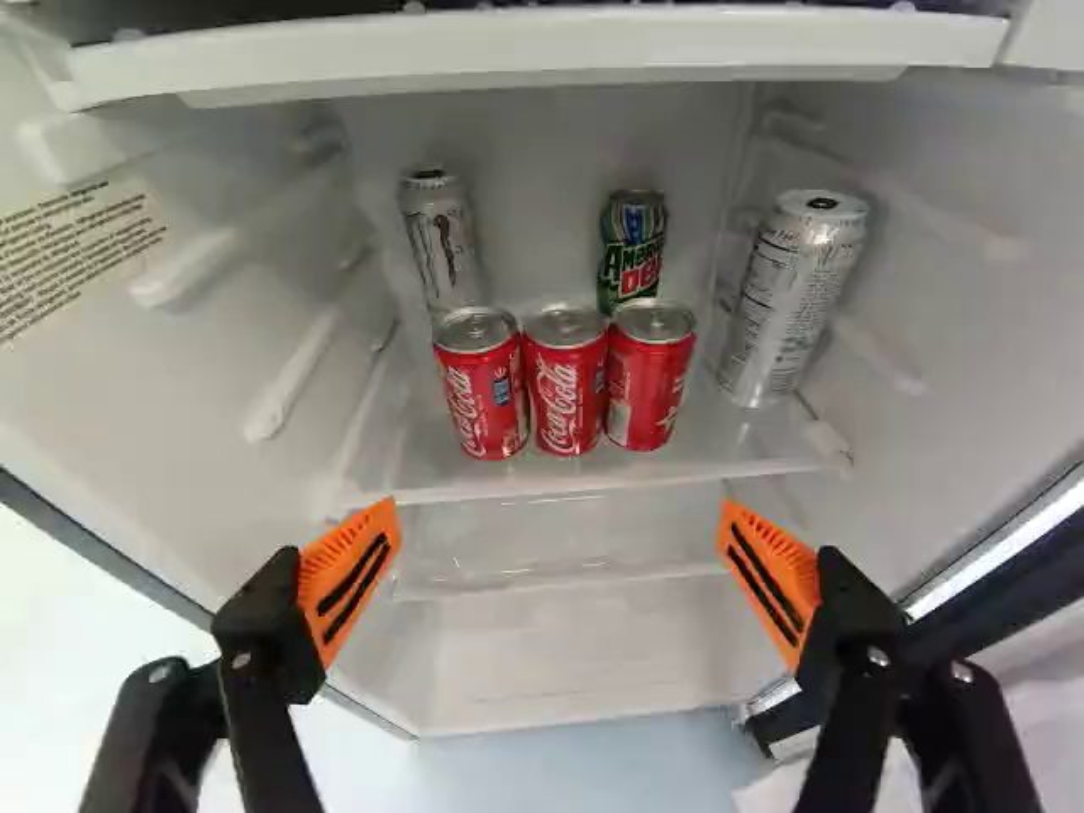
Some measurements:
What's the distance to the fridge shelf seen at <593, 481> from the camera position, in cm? 29.8cm.
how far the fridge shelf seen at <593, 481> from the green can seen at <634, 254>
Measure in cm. 23.2cm.
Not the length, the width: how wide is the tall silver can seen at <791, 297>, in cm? 6.5cm.
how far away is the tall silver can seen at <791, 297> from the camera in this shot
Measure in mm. 273mm.
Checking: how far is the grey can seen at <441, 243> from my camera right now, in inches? 13.5in.
